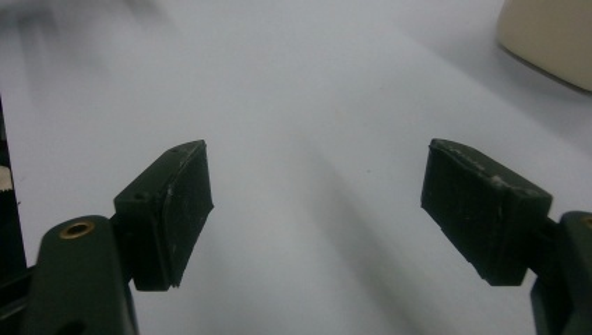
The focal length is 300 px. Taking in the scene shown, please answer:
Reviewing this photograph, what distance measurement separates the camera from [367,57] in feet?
0.675

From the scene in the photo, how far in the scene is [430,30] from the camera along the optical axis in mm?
209

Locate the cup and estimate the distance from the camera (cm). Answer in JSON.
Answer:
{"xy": [552, 36], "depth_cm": 15.9}

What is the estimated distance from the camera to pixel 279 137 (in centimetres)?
18.5

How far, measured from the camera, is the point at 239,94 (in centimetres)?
21.0

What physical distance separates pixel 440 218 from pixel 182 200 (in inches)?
3.08

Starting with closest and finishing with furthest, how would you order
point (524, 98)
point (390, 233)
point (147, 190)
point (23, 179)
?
point (147, 190) → point (390, 233) → point (524, 98) → point (23, 179)

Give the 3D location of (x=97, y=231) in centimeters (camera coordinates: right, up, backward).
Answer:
(-4.4, -1.4, -6.7)

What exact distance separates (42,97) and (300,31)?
0.727ft

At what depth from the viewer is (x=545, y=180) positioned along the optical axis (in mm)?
144

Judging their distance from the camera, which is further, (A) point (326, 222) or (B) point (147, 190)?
(A) point (326, 222)

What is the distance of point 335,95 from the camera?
7.65 inches

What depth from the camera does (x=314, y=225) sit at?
0.154 m

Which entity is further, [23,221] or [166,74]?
[166,74]

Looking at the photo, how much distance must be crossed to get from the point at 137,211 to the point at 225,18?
0.236 metres

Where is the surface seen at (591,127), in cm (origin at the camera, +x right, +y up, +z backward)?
(15.1, 2.1, -15.4)

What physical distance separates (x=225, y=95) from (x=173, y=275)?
0.517 feet

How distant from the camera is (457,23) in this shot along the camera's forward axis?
208mm
